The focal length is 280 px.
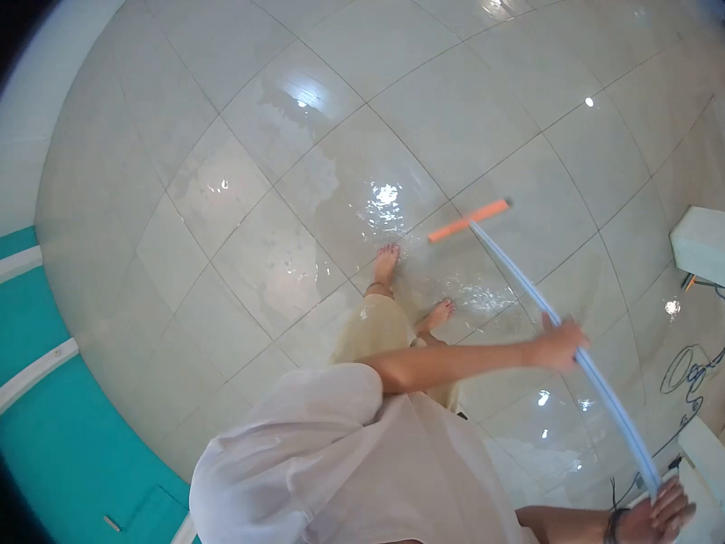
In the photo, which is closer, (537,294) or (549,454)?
(537,294)

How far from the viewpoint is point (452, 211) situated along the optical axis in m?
1.164

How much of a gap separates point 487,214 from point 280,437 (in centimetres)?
115.5

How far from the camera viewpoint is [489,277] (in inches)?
47.91

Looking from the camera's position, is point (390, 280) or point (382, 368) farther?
point (390, 280)

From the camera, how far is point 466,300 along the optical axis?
1.250 m

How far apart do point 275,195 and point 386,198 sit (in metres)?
0.536

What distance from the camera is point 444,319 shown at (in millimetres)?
1264

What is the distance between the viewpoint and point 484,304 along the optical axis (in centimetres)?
123.7

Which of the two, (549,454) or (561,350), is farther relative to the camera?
(549,454)

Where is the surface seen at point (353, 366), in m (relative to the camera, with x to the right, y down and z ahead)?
(-0.013, 0.119, 0.338)

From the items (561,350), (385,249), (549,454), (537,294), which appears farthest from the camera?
(549,454)

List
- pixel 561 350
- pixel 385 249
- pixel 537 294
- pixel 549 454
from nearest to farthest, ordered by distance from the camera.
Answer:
pixel 561 350, pixel 537 294, pixel 385 249, pixel 549 454

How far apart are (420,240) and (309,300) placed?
0.615 m

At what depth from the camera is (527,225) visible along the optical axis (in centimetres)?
113.1

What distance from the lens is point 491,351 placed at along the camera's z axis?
345 millimetres

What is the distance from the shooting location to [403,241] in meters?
1.234

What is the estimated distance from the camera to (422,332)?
1.204 m

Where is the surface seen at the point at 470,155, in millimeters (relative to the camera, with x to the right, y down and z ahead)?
(451, -502, 1052)

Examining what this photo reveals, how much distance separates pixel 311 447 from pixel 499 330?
1.254 metres

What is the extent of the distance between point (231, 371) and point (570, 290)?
6.621 ft

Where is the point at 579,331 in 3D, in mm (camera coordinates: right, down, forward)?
(345, 95, 341)

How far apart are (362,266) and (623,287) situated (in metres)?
1.456
